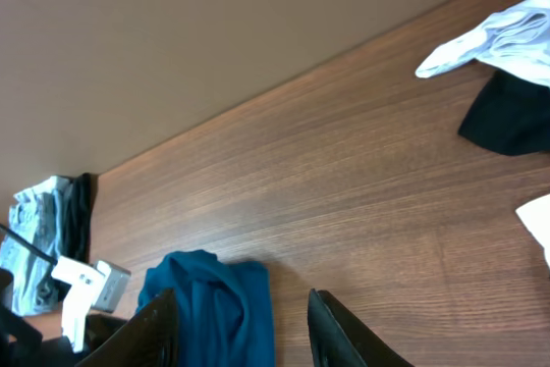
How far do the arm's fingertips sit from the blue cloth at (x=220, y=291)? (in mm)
316 millimetres away.
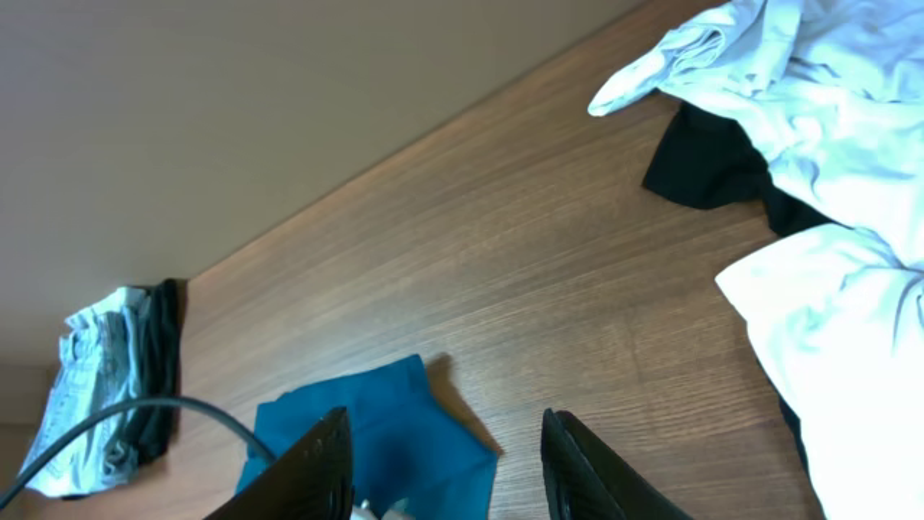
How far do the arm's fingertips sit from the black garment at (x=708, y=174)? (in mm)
351 millimetres away.
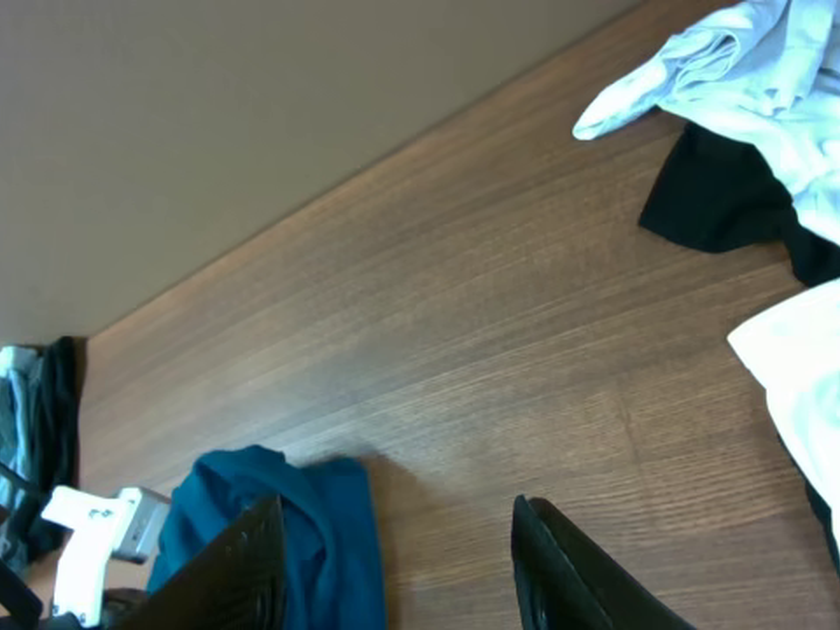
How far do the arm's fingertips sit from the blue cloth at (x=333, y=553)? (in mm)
336 millimetres away.
